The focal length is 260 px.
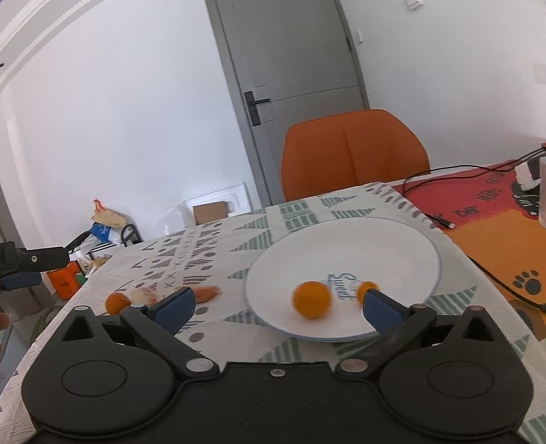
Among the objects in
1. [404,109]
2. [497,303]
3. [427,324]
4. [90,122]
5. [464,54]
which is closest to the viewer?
[427,324]

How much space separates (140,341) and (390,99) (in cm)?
156.6

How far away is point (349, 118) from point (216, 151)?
1104 mm

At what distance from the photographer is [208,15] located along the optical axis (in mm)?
1328

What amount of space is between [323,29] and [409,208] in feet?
5.34

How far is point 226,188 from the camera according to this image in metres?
1.78

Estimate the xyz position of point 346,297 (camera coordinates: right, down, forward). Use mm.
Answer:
(76, 79, 258)

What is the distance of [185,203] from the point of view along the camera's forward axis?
1808 mm

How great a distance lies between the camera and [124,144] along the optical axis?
1.64 meters

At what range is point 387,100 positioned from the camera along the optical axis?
129.4 centimetres

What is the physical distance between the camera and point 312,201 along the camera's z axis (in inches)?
21.65

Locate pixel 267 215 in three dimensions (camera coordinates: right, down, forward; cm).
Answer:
(-1.1, -1.4, 53.9)

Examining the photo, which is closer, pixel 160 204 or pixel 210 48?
pixel 210 48

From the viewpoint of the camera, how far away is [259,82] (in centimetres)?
152.5

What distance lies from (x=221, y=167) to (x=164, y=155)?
0.42 meters

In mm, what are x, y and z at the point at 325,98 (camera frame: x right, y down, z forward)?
(340, -809, 1568)

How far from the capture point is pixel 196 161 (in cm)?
171.6

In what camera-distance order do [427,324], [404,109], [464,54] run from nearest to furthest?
1. [427,324]
2. [464,54]
3. [404,109]

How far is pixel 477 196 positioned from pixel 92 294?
30.16 inches

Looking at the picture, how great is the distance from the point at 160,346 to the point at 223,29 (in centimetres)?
187.2

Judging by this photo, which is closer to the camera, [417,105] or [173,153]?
[417,105]

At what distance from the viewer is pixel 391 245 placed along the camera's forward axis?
28.9 centimetres
